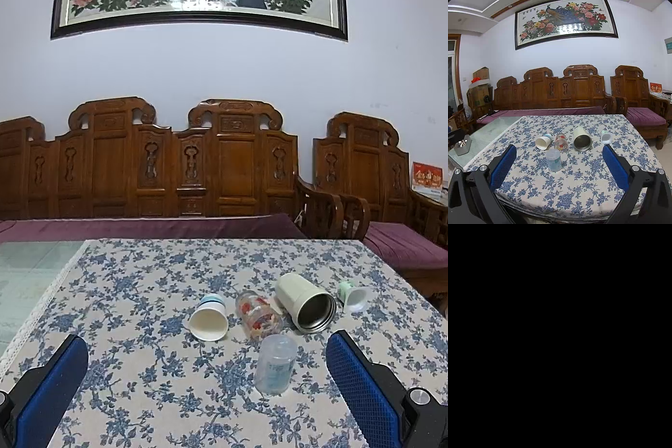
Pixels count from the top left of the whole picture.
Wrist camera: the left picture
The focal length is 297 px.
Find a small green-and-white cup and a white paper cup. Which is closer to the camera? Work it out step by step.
Small green-and-white cup: at (352, 295), depth: about 60.5 cm
White paper cup: at (209, 318), depth: about 52.7 cm
Comparison: 52.7 < 60.5
Closer: white paper cup
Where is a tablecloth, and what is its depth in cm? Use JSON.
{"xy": [189, 431], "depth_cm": 35.6}
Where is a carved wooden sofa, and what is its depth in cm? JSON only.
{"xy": [136, 184], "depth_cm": 158.7}
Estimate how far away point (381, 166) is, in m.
1.574
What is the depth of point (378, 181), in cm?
159.8
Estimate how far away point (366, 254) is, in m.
0.911
